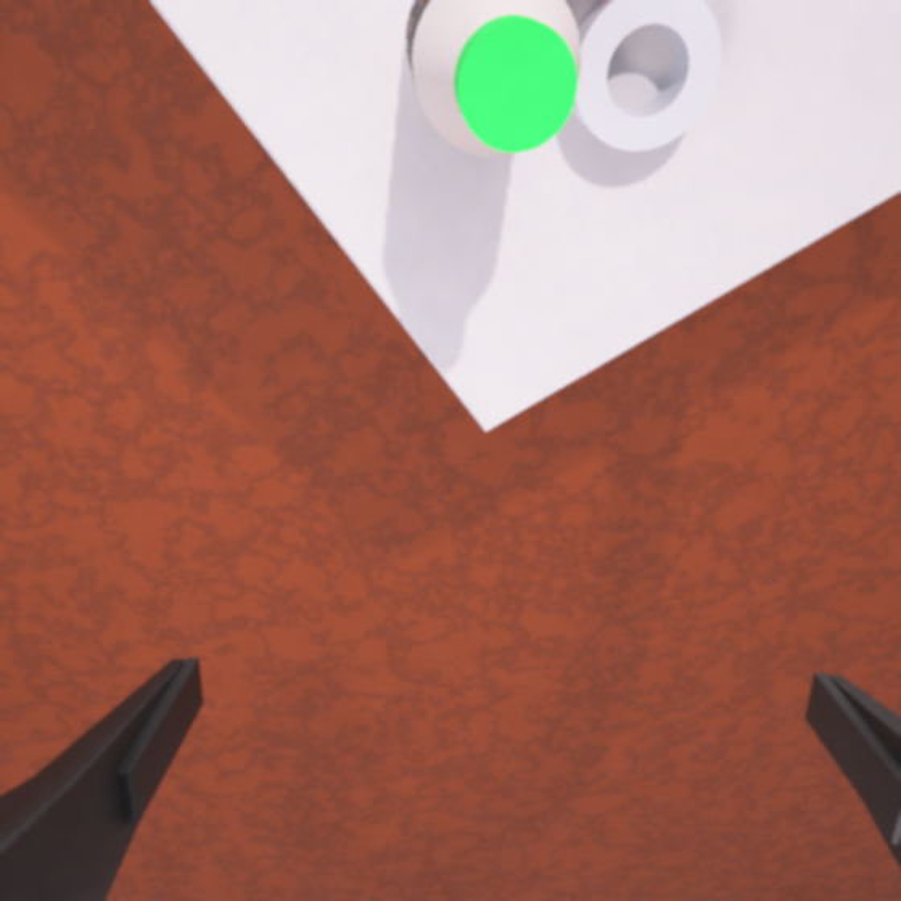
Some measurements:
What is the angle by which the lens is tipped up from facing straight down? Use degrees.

36

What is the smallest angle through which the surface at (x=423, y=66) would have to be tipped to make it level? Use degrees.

64

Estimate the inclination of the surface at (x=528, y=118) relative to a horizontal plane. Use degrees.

0

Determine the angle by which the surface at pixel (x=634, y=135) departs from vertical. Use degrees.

90

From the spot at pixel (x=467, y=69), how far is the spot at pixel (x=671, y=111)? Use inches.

6

